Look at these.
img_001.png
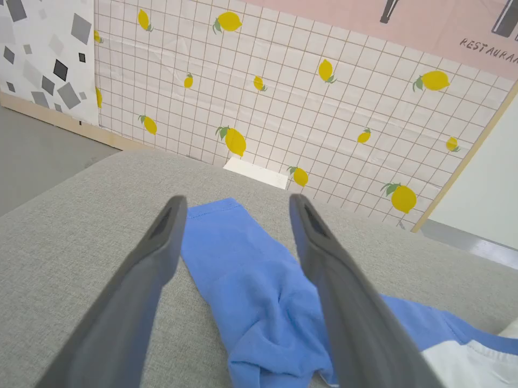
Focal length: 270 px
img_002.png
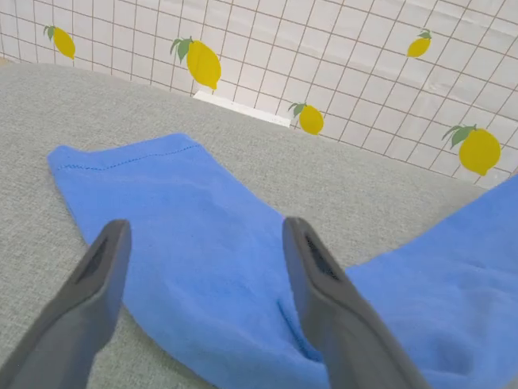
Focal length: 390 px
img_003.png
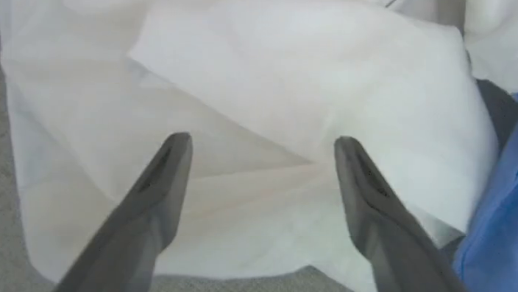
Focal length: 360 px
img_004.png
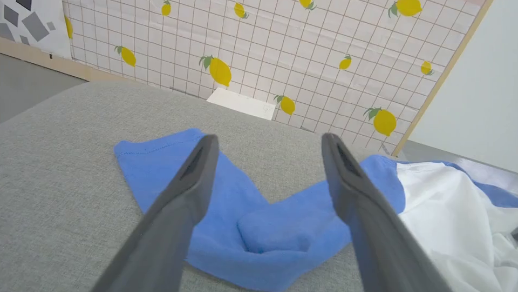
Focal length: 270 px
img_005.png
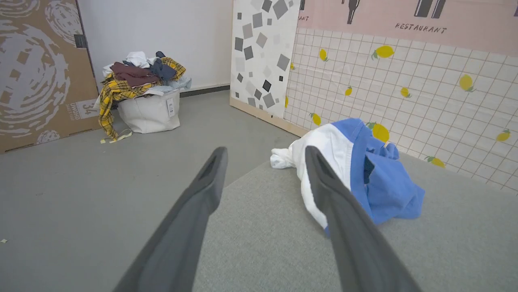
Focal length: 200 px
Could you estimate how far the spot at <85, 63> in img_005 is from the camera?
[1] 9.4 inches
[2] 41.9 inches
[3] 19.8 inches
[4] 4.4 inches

[2] 41.9 inches

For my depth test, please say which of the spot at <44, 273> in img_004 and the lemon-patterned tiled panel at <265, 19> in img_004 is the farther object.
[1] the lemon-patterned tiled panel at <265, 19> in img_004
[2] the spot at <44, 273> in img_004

[1] the lemon-patterned tiled panel at <265, 19> in img_004

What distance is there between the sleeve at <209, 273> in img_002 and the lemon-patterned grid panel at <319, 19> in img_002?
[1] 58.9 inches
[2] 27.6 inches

[2] 27.6 inches

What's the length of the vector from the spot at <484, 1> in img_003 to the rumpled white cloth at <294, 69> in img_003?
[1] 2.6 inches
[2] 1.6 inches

[1] 2.6 inches

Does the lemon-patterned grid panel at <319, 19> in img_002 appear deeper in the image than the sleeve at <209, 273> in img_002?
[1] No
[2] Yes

[2] Yes

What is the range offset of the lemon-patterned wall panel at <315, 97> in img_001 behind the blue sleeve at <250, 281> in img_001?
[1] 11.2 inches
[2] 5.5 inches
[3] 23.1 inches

[3] 23.1 inches

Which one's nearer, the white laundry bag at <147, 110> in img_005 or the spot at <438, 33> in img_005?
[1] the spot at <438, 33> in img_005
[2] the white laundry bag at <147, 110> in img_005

[1] the spot at <438, 33> in img_005

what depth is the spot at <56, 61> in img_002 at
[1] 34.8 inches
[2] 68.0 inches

[1] 34.8 inches

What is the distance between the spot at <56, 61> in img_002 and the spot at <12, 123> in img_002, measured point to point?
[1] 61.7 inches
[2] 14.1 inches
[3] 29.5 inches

[3] 29.5 inches

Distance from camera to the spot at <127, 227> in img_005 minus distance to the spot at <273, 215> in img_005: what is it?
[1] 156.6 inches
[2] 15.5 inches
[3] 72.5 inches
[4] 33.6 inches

[2] 15.5 inches

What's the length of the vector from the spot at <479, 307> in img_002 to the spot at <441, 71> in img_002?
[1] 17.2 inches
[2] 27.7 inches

[2] 27.7 inches

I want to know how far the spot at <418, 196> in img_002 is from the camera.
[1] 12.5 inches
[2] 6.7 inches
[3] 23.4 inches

[1] 12.5 inches

